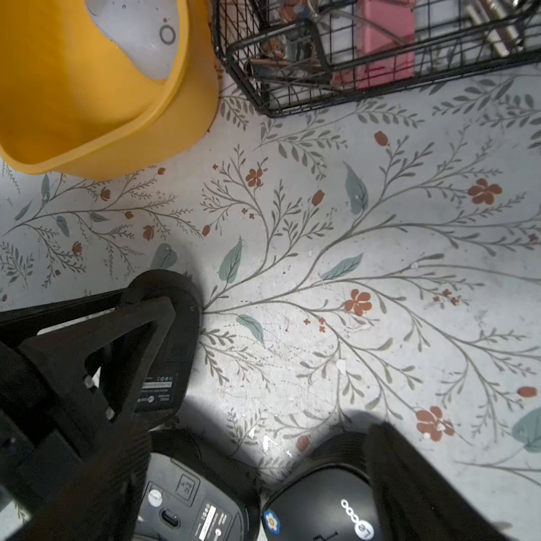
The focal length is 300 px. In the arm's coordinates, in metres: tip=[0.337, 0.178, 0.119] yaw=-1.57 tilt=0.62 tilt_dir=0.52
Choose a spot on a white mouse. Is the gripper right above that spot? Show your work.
White mouse: pixel (139, 23)
Going straight down, the gripper lands at: (319, 359)
Gap right in the picture ≈ -0.114 m
Gap up in the picture ≈ 0.210 m
Picture right, in the arm's axes = (cos(yaw), sin(yaw)) = (cos(-1.57), sin(-1.57)) = (0.001, -1.000)
Picture up, in the arm's axes = (-sin(yaw), cos(yaw)) = (1.000, 0.001)
Move = gap right · picture right + gap up · picture up = -0.114 · (0.001, -1.000) + 0.210 · (1.000, 0.001) = (0.210, 0.114) m
New position = tip + move = (0.337, 0.178) + (0.210, 0.114) = (0.547, 0.292) m
Distance to move = √(0.210² + 0.114²) = 0.239 m
Lined up (within 0.02 m)? 0.239 ≥ 0.02, so no
